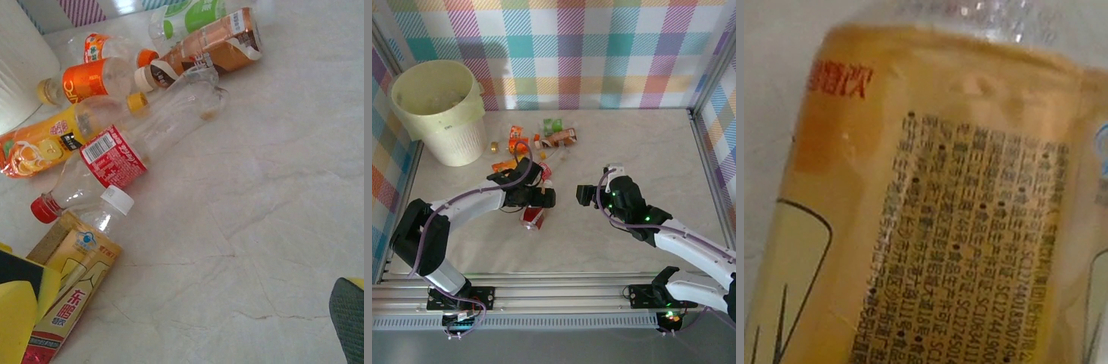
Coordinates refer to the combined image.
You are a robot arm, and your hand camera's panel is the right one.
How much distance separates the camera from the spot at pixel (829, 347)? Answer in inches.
About 3.6 inches

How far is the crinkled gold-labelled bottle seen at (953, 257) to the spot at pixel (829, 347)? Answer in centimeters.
About 2.4 centimeters

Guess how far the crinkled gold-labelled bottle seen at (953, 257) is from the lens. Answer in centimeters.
About 9.0 centimeters

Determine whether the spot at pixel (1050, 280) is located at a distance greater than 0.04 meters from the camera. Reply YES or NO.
YES

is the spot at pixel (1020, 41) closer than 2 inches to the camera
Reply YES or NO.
NO

